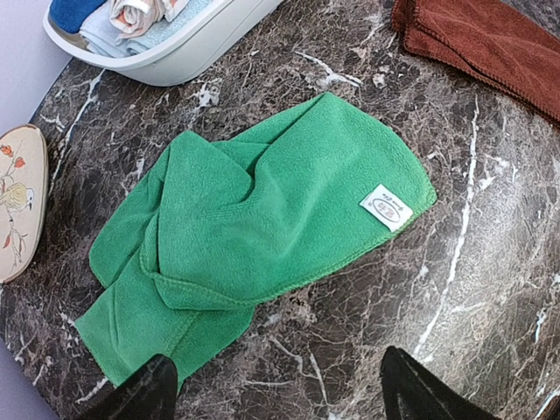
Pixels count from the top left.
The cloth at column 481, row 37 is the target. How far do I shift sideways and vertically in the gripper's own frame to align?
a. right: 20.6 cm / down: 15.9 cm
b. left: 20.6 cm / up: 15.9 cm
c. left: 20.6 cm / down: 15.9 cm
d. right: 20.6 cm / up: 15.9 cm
d

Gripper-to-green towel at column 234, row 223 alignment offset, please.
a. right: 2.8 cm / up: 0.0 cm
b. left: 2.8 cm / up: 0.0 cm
b

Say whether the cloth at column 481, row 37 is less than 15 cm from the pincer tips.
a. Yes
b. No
b

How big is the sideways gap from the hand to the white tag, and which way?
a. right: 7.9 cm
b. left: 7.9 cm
a

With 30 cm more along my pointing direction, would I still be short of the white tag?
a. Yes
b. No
b

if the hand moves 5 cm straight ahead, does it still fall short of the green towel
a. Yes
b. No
a

